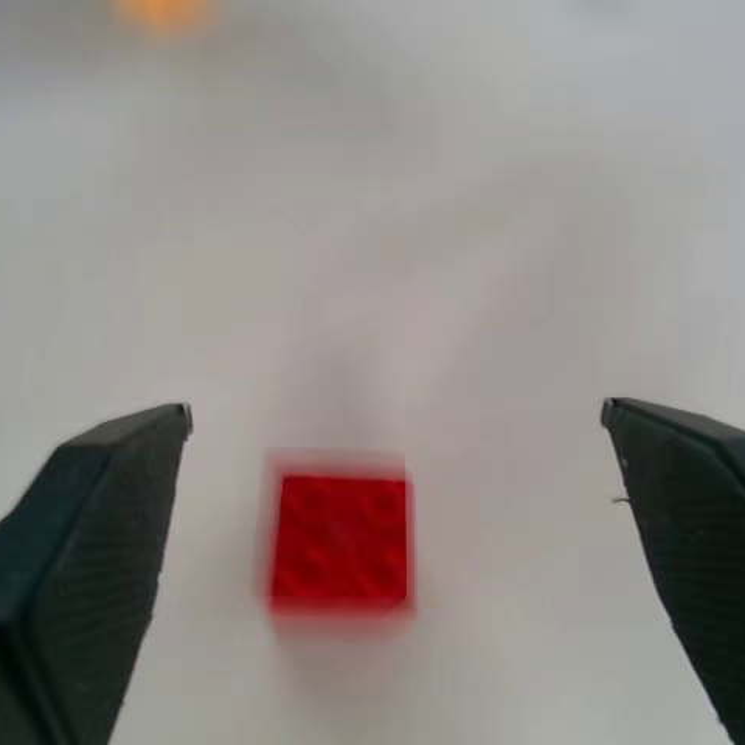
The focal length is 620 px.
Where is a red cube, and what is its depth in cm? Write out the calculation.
Location: (340, 562)
Endpoints: (340, 472), (340, 615)
Apparent size = 615 - 472 = 143 px
Physical size ~ 2.9 cm
Distance = focal length * physical size / apparent size = 620 * 2.9 / 143 = 12.6 cm
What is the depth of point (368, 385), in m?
0.18
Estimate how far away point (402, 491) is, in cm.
13.2
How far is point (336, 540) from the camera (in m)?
0.13
